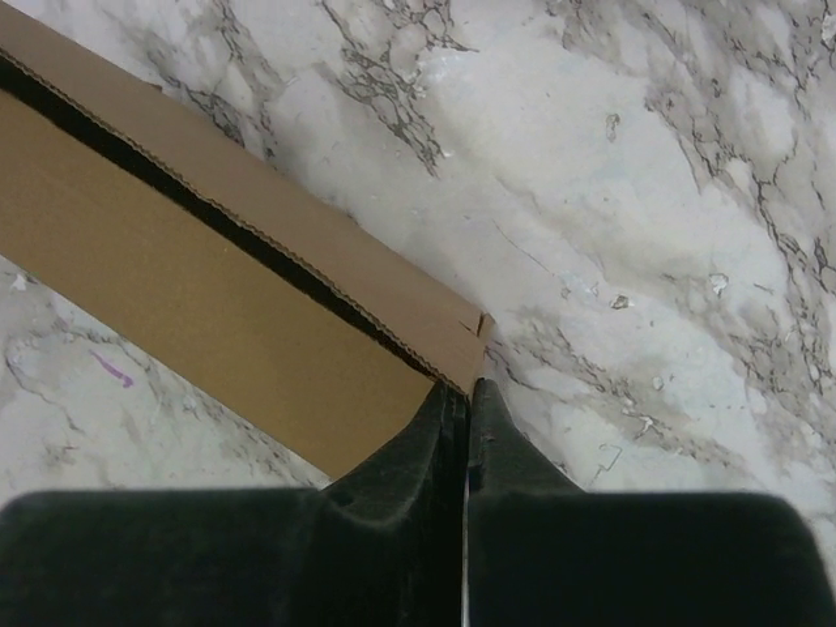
[INFO] the box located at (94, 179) from gripper fingertips: 4.9 inches.
